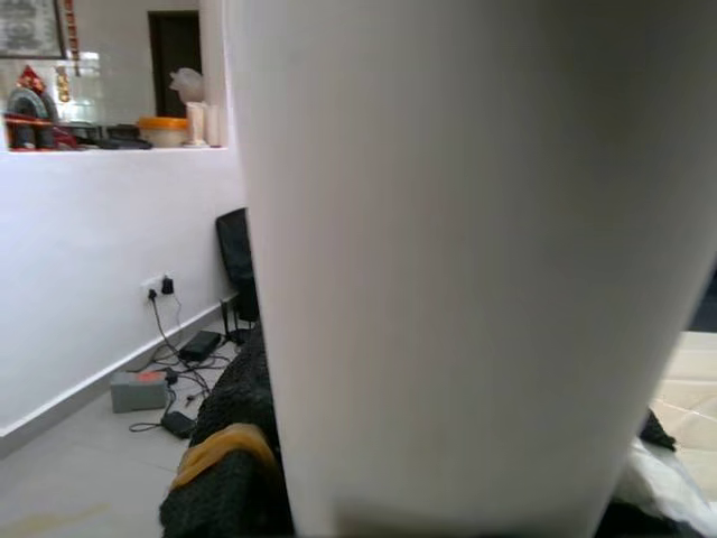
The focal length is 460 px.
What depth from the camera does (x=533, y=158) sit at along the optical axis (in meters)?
0.04

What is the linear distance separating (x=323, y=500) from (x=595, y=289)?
4.4 cm

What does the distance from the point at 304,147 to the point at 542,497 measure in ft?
0.17

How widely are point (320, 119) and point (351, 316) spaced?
0.02 meters

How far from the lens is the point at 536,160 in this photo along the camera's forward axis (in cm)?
4.5

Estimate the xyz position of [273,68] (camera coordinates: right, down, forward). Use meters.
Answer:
(-0.009, -0.021, 0.049)

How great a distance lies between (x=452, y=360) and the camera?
0.169ft

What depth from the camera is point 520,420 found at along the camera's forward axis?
0.05 meters

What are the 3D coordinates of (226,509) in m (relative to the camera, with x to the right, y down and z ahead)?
(-0.020, 0.038, 0.068)

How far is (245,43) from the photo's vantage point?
2.00 inches

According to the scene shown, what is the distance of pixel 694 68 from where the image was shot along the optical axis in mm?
45

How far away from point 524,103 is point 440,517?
5.0cm

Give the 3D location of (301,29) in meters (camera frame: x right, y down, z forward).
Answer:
(-0.006, -0.023, 0.046)

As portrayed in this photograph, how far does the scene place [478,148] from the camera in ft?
0.15

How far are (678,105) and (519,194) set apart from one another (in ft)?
0.06

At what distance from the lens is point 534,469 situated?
55 millimetres

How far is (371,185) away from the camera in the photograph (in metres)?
0.05
